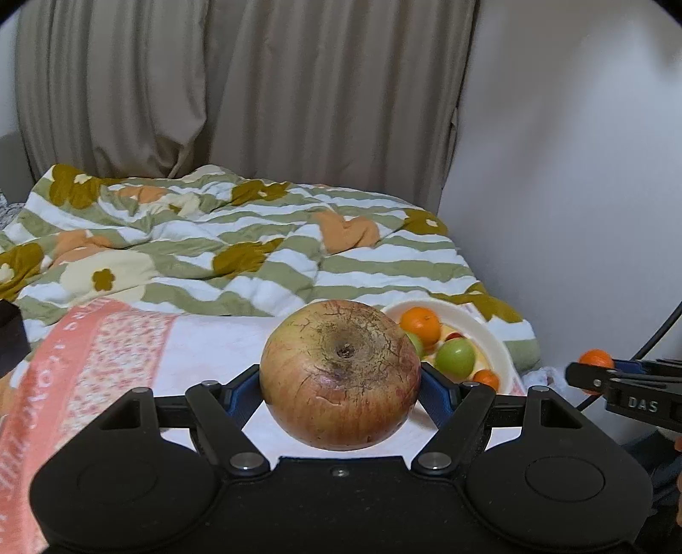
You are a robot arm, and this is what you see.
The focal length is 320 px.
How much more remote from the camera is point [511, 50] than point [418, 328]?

Approx. 0.383 meters

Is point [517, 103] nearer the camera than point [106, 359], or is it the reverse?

Point [106, 359]

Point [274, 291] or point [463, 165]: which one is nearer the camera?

Point [274, 291]

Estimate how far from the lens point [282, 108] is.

Approx. 1.185 meters

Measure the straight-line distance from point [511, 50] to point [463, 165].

Approx. 0.561 meters

